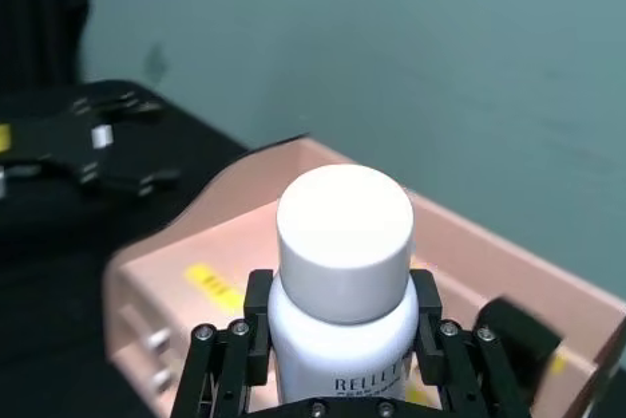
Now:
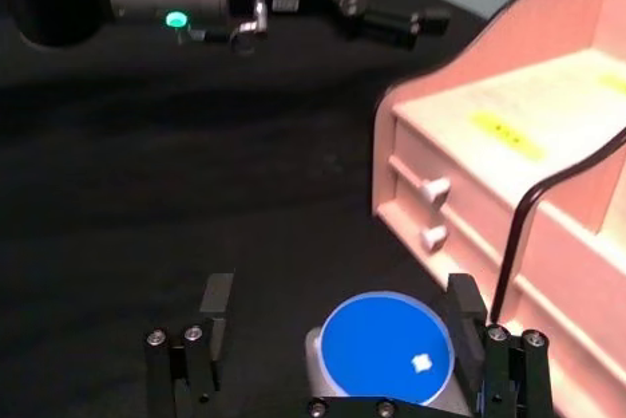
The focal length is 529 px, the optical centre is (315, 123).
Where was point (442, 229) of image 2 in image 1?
[166, 373]
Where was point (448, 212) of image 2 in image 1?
[168, 357]
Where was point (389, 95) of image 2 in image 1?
[116, 257]
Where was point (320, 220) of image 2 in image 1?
[56, 373]
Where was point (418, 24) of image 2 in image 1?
[149, 185]
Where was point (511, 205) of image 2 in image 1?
hidden
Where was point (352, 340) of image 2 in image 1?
out of view
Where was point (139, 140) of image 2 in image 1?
out of view
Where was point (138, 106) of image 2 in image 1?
out of view
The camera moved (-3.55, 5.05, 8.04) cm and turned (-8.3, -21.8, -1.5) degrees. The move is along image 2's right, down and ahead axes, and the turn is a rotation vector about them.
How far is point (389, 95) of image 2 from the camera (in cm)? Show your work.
In image 1: (116, 257)
Lens distortion: small
With the camera's turn undone = (116, 257) rotated by (8.3, 21.8, 1.5) degrees = (326, 169)
Shift in y = 169 - 95 = 74 px
Pixels from centre = 169 - 123 = 46 px
Depth = (focal length * move down - pixels from centre * move ahead) / shift = (529 * 5.05 - 46 * 8.04) / 74 = (2671.45 - 369.84) / 74 = 2301.61 / 74 = 31.1 cm
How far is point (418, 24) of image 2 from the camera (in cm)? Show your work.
In image 1: (149, 185)
Lens distortion: small
With the camera's turn undone = (149, 185) rotated by (8.3, 21.8, 1.5) degrees = (356, 105)
Shift in y = 105 - 24 = 81 px
Pixels from centre = 105 - 123 = -18 px
Depth = (focal length * move down - pixels from centre * move ahead) / shift = (529 * 5.05 - (-18) * 8.04) / 81 = (2671.45 - (-144.72)) / 81 = 2816.17 / 81 = 34.8 cm
